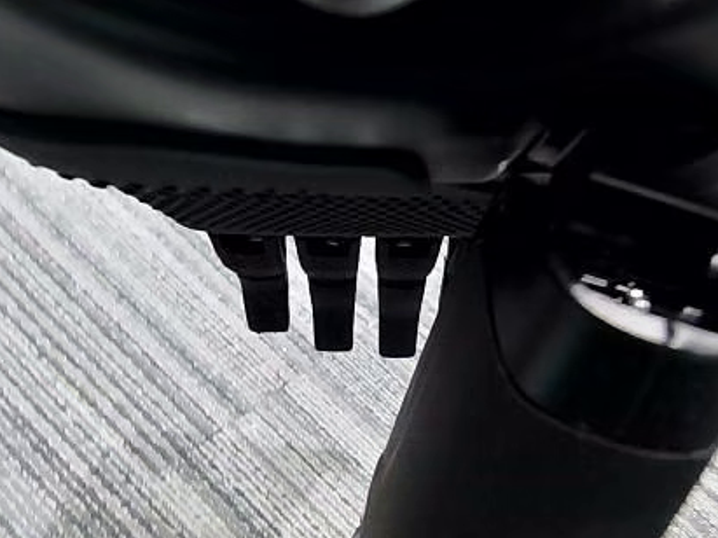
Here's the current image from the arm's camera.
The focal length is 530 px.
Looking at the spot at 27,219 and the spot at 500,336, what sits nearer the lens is the spot at 500,336.
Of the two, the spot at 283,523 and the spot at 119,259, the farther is the spot at 119,259.
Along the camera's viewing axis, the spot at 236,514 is 24 centimeters out.
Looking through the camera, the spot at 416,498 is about 7 centimeters away.
